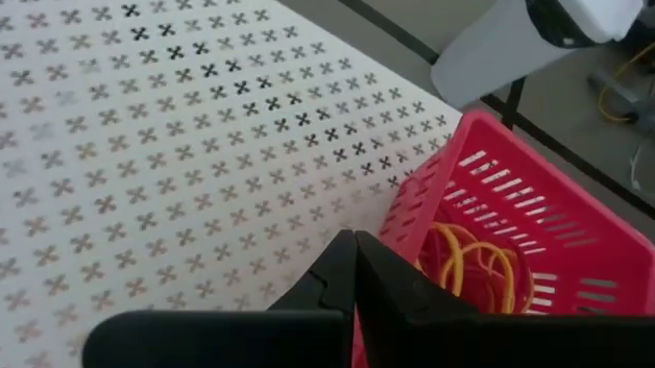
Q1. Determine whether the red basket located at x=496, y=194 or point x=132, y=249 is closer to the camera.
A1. point x=132, y=249

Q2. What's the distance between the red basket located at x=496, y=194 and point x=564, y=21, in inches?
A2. 44.5 in

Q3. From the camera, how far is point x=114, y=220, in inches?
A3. 5.0 in

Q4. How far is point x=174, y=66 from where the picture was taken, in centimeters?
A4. 14.7 cm

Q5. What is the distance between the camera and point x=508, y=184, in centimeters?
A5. 15.0 cm

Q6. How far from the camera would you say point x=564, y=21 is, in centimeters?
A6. 97.8 cm

